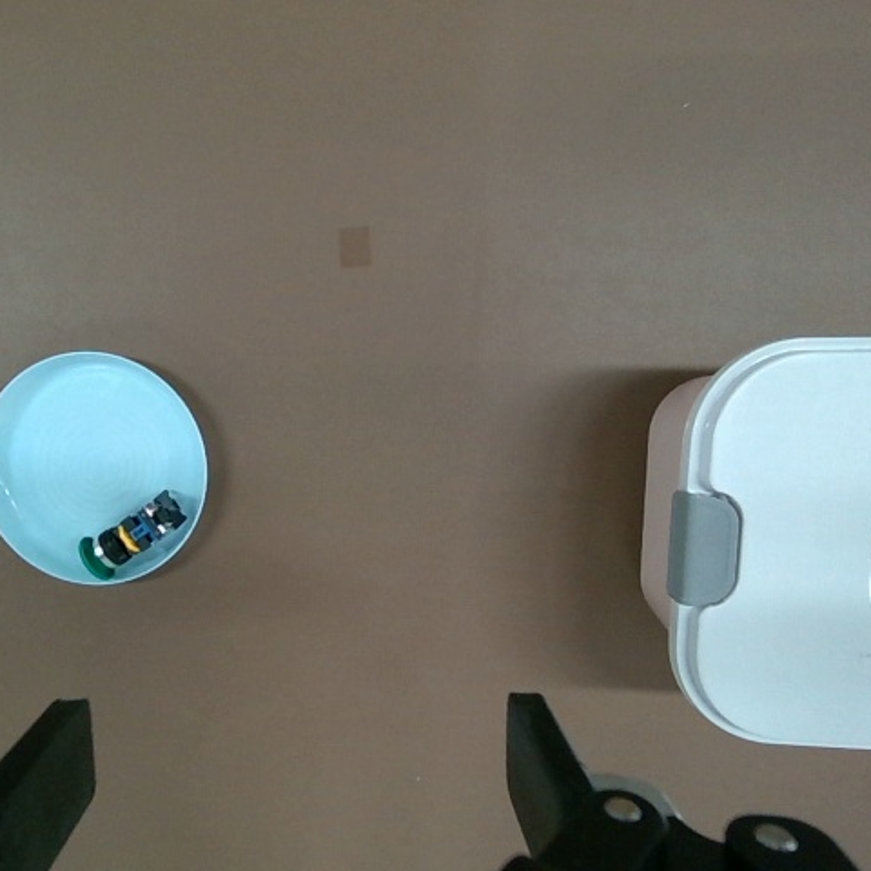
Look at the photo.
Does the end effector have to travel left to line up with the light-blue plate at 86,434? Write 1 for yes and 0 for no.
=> 1
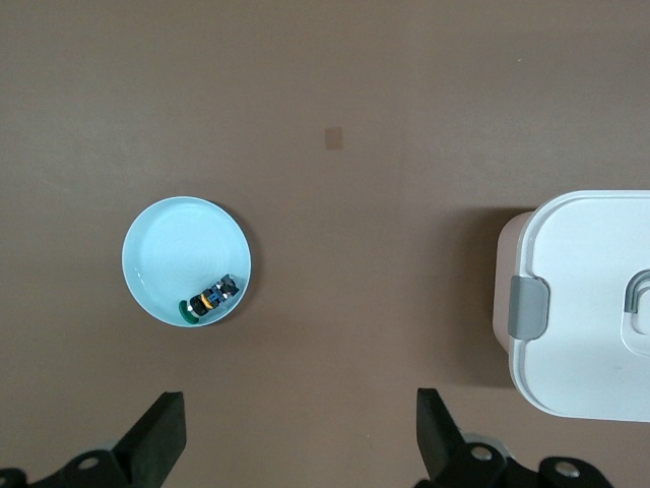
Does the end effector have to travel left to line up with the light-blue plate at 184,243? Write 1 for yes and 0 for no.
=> 1
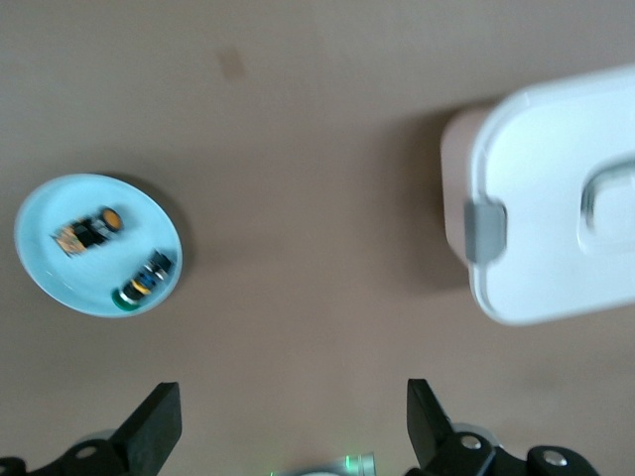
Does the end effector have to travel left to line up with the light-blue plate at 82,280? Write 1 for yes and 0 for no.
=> 1
